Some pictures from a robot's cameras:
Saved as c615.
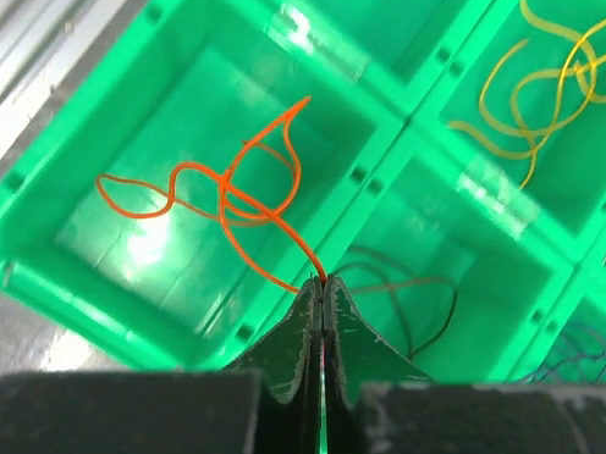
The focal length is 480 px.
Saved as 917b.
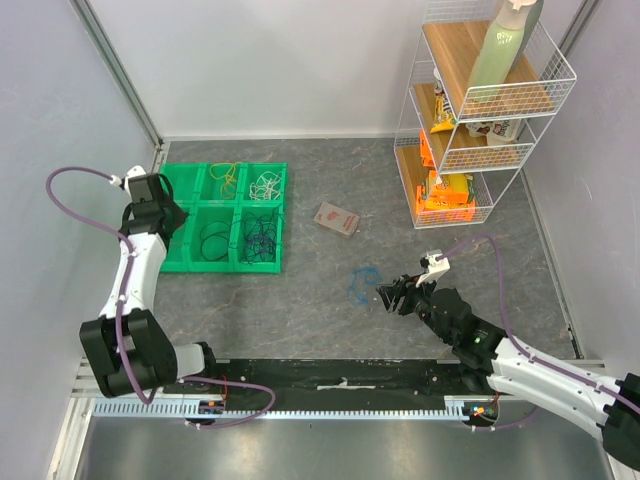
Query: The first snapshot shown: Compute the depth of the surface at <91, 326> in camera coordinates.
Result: About 23.3 cm.
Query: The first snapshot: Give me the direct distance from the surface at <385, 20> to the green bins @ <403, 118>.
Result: About 10.8 cm.
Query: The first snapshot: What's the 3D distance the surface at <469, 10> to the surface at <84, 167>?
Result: About 20.0 cm.
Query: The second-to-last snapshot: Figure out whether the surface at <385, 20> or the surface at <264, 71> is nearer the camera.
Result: The surface at <264, 71>.
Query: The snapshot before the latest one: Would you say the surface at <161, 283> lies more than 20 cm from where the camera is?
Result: Yep.
